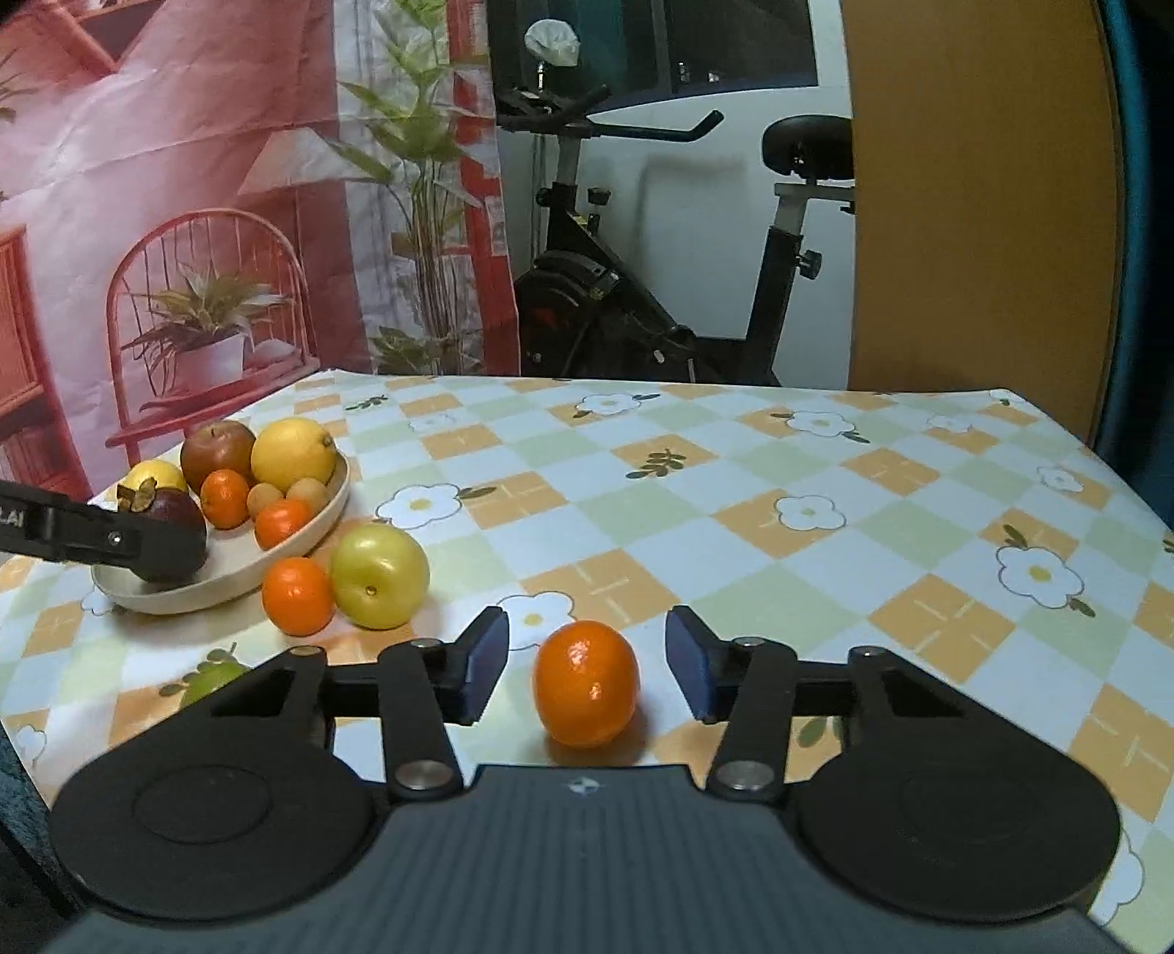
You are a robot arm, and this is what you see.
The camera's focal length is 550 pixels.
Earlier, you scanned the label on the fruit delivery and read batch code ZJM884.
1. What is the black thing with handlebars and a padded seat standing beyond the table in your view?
An exercise bike
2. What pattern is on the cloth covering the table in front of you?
It has orange, green and white checks with white flowers and small leaves.
3. For my lab report, what is the width of the lone mandarin @ (585,683)?
3.4 centimetres
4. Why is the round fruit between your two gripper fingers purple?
It isn't purple; it's orange.
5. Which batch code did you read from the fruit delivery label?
ZJM884
